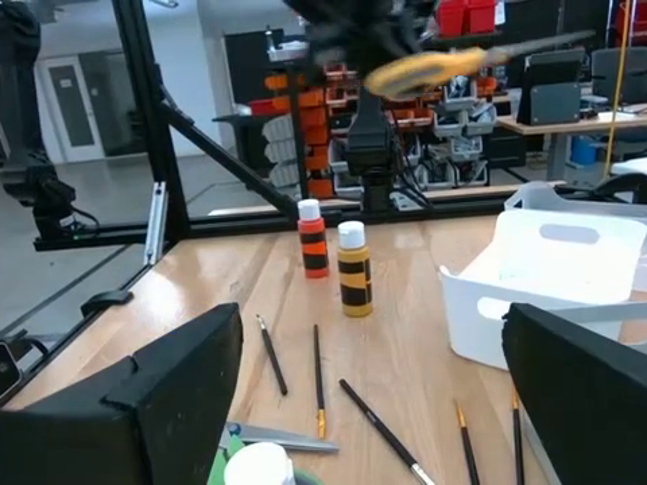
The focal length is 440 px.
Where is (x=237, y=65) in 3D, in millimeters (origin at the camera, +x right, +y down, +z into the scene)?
(-797, -1651, 4087)

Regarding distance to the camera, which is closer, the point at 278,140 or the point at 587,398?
the point at 587,398

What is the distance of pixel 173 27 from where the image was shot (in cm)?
451.9

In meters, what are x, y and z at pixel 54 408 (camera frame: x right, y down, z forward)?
(-0.036, 0.022, 0.058)

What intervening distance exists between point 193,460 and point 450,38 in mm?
2575

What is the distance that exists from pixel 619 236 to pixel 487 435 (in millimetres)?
274

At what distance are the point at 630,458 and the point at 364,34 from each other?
0.419 meters

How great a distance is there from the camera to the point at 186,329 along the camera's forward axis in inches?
3.46

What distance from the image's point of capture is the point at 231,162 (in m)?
0.770

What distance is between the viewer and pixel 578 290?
465 mm

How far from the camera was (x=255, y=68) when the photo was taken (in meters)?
4.052

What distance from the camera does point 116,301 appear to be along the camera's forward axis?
0.584 meters

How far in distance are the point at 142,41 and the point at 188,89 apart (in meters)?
4.335

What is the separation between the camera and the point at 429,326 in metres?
0.448

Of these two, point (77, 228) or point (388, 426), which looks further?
point (77, 228)

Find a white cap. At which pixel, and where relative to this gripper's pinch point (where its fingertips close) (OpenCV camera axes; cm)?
[256,464], offset (-4.2, 7.8, 8.1)

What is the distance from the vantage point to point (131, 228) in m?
0.861

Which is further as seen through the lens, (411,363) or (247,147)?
(247,147)
